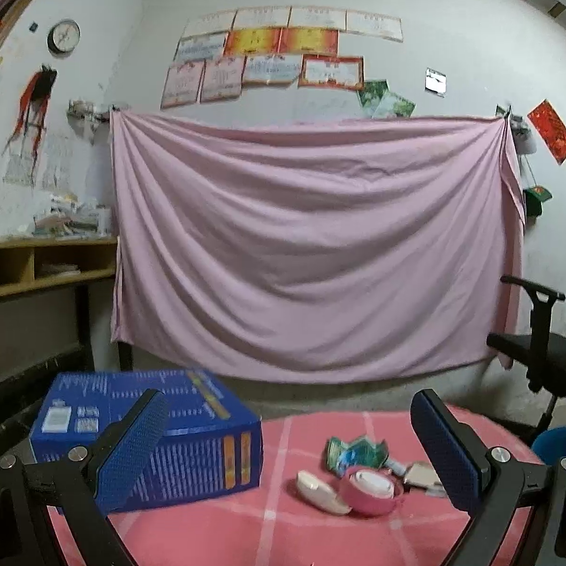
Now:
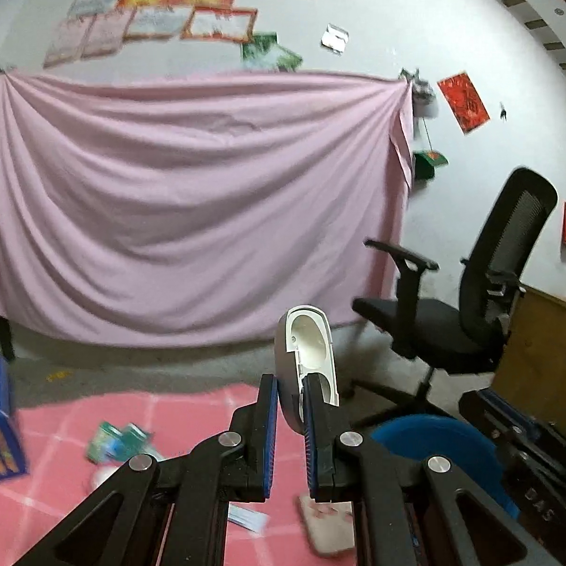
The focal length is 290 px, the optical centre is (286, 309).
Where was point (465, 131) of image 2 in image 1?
[559, 161]
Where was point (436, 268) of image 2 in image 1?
[563, 298]
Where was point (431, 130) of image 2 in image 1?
[532, 165]
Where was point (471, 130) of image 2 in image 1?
[564, 159]
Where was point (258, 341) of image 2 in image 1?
[395, 380]
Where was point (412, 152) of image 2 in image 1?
[522, 190]
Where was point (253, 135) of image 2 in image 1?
[386, 180]
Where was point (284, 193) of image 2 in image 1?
[418, 235]
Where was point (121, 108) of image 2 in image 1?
[257, 151]
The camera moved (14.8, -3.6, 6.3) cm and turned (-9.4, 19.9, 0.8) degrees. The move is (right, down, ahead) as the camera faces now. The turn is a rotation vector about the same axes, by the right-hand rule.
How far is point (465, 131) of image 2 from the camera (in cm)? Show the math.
In image 1: (559, 161)
Lens distortion: too large to triangulate
Depth by eye ~ 108.0 cm
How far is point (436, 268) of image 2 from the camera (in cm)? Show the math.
In image 1: (563, 298)
Lens distortion: too large to triangulate
Depth by eye ~ 62.3 cm
